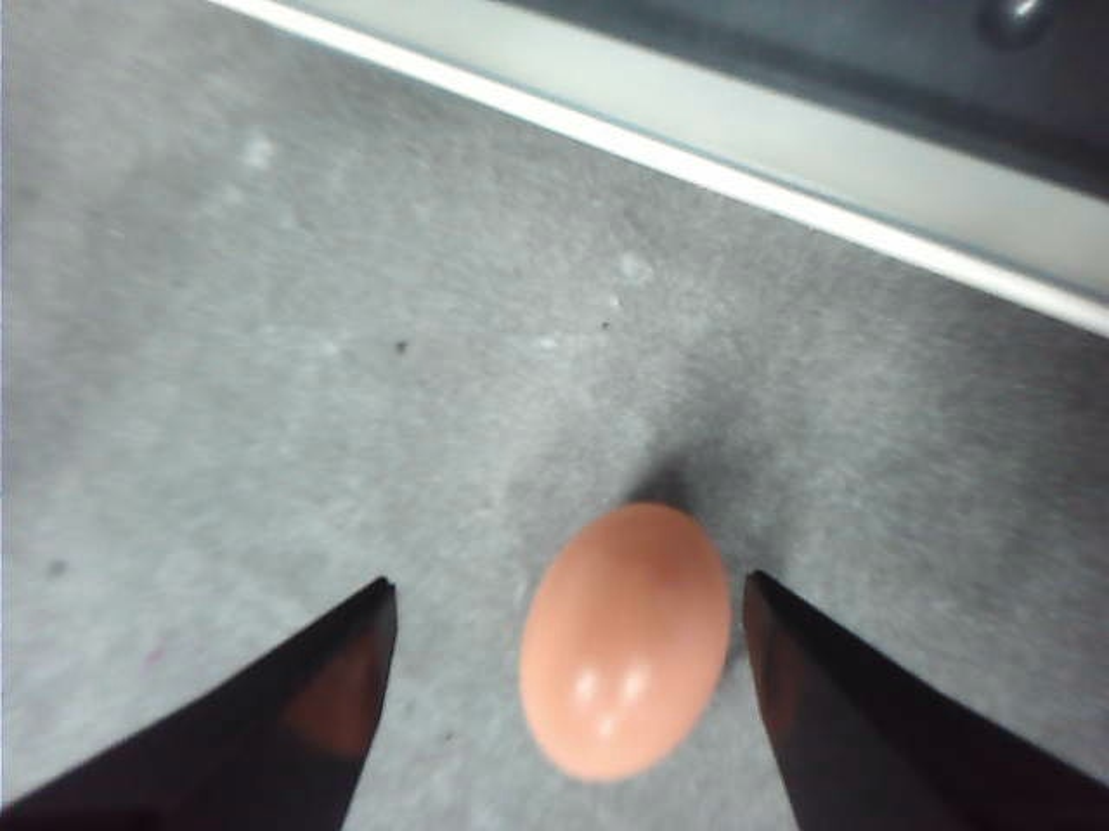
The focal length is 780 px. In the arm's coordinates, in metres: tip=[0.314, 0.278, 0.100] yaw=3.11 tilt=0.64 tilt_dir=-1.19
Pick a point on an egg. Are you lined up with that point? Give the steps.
Egg: at (624, 637)
Spot straight below the gripper: (622, 596)
Offset right in the picture ≈ 0.001 m
Offset up in the picture ≈ -0.008 m
Picture right, in the arm's axes = (cos(yaw), sin(yaw)) = (cos(3.11), sin(3.11)) = (-1.000, 0.032)
Picture up, in the arm's axes = (-sin(yaw), cos(yaw)) = (-0.032, -1.000)
Move = offset right × picture right + offset up × picture up = 0.001 × (-1.000, 0.032) + (-0.008) × (-0.032, -1.000) = (-0.001, 0.008) m
Goal = tip + move = (0.314, 0.278) + (-0.001, 0.008) = (0.313, 0.286) m
Distance to move = √((-0.001)² + 0.008²) = 0.008 m
Lined up (within 0.02 m)? 0.008 < 0.02, so yes
